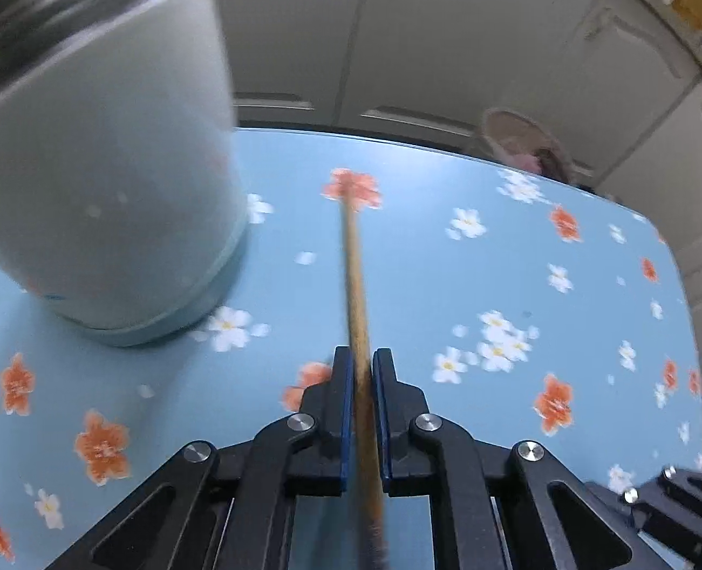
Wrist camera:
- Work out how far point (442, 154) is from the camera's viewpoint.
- 191 mm
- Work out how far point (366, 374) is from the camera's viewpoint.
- 127 mm
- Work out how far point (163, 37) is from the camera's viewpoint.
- 43 mm
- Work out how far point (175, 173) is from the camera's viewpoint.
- 69 mm
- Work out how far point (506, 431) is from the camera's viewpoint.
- 131 mm
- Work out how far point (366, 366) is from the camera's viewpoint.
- 129 mm
